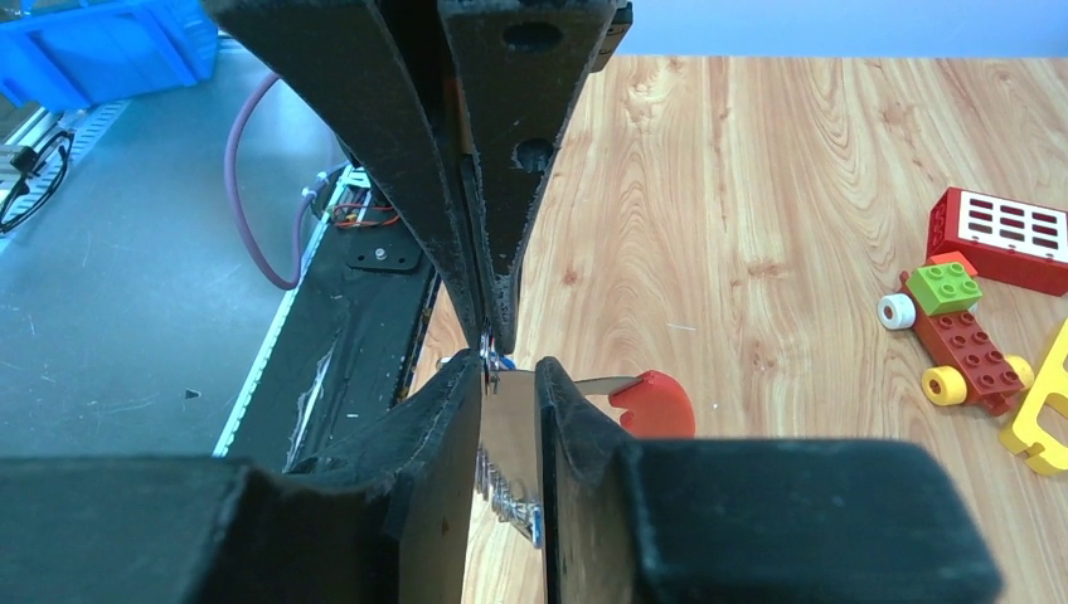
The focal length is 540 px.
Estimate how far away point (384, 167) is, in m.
0.102
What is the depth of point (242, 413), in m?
0.432
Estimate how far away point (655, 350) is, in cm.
43.4
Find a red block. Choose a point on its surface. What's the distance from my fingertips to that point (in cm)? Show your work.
Where the fingertips would meet: pixel (506, 364), depth: about 14.9 cm
Red block: pixel (1006, 233), depth: about 42.9 cm
Forward = object depth - fingertip depth = 42.9 - 14.9 = 28.0 cm
Right of the fingertips: about 39.0 cm
Down from the fingertips: about -7.1 cm
Distance = sqrt(forward^2 + right^2 + down^2) = sqrt(28.0^2 + 39.0^2 + (-7.1)^2) = 48.5 cm
